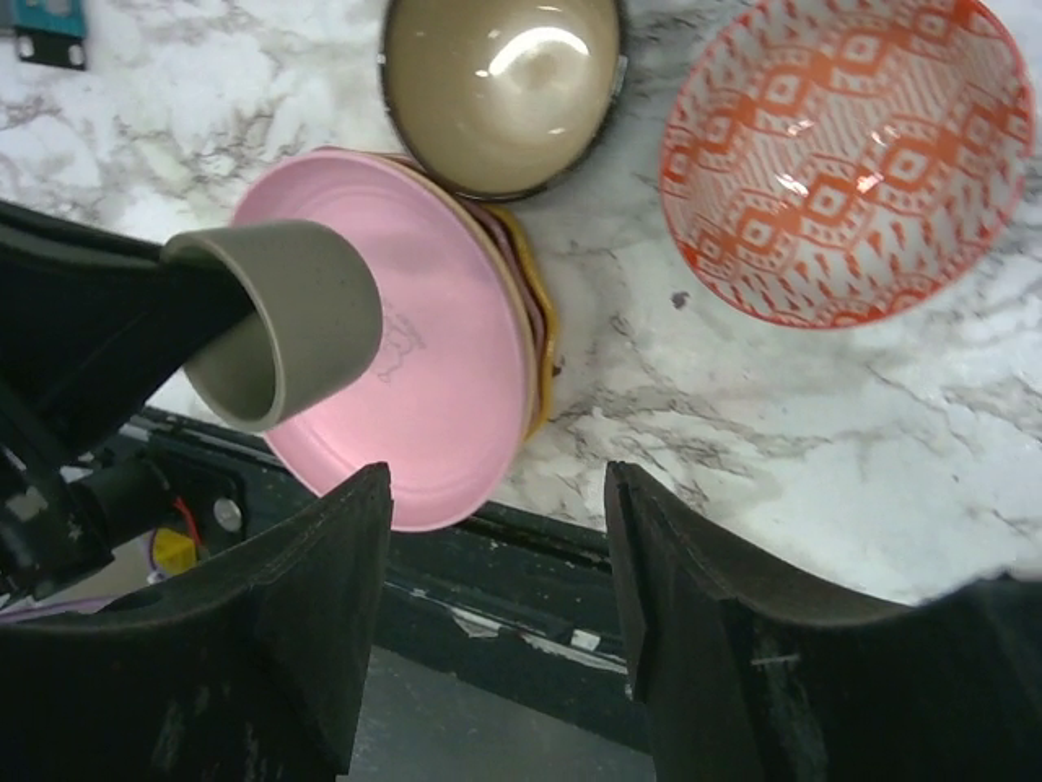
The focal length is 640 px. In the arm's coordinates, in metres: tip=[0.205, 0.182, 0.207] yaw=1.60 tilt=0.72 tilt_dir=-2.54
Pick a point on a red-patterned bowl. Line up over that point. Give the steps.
Red-patterned bowl: pixel (849, 139)
Going straight down, the gripper lands at: (686, 334)
Error right in the picture ≈ 0.065 m
Error up in the picture ≈ 0.086 m
Picture right, in the arm's axes = (cos(yaw), sin(yaw)) = (cos(1.60), sin(1.60)) = (-0.029, 1.000)
Picture up, in the arm's axes = (-sin(yaw), cos(yaw)) = (-1.000, -0.029)
Move = error right * picture right + error up * picture up = 0.065 * (-0.029, 1.000) + 0.086 * (-1.000, -0.029) = (-0.088, 0.063) m
New position = tip + move = (0.205, 0.182) + (-0.088, 0.063) = (0.117, 0.245) m
Length of the move = sqrt((-0.088)^2 + 0.063^2) = 0.108 m
Already lined up (within 0.02 m)? 0.108 >= 0.02, so no
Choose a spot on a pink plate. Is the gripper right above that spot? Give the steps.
Pink plate: pixel (440, 411)
Going straight down, the gripper lands at: (686, 334)
Error right in the picture ≈ -0.117 m
Error up in the picture ≈ -0.041 m
Picture right, in the arm's axes = (cos(yaw), sin(yaw)) = (cos(1.60), sin(1.60)) = (-0.029, 1.000)
Picture up, in the arm's axes = (-sin(yaw), cos(yaw)) = (-1.000, -0.029)
Move = error right * picture right + error up * picture up = -0.117 * (-0.029, 1.000) + (-0.041) * (-1.000, -0.029) = (0.044, -0.116) m
New position = tip + move = (0.205, 0.182) + (0.044, -0.116) = (0.249, 0.066) m
Length of the move = sqrt(0.044^2 + (-0.116)^2) = 0.124 m
Lined up (within 0.02 m)? 0.124 >= 0.02, so no
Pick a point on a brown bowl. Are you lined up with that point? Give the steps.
Brown bowl: pixel (500, 88)
Going straight down, the gripper lands at: (686, 334)
Error right in the picture ≈ -0.091 m
Error up in the picture ≈ 0.118 m
Picture right, in the arm's axes = (cos(yaw), sin(yaw)) = (cos(1.60), sin(1.60)) = (-0.029, 1.000)
Picture up, in the arm's axes = (-sin(yaw), cos(yaw)) = (-1.000, -0.029)
Move = error right * picture right + error up * picture up = -0.091 * (-0.029, 1.000) + 0.118 * (-1.000, -0.029) = (-0.115, -0.094) m
New position = tip + move = (0.205, 0.182) + (-0.115, -0.094) = (0.090, 0.088) m
Length of the move = sqrt((-0.115)^2 + (-0.094)^2) = 0.149 m
Lined up (within 0.02 m)? 0.149 >= 0.02, so no
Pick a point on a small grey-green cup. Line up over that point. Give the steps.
Small grey-green cup: pixel (310, 341)
Going straight down, the gripper lands at: (686, 334)
Error right in the picture ≈ -0.078 m
Error up in the picture ≈ 0.022 m
Picture right, in the arm's axes = (cos(yaw), sin(yaw)) = (cos(1.60), sin(1.60)) = (-0.029, 1.000)
Picture up, in the arm's axes = (-sin(yaw), cos(yaw)) = (-1.000, -0.029)
Move = error right * picture right + error up * picture up = -0.078 * (-0.029, 1.000) + 0.022 * (-1.000, -0.029) = (-0.020, -0.079) m
New position = tip + move = (0.205, 0.182) + (-0.020, -0.079) = (0.185, 0.103) m
Length of the move = sqrt((-0.020)^2 + (-0.079)^2) = 0.081 m
Already lined up (within 0.02 m)? 0.081 >= 0.02, so no
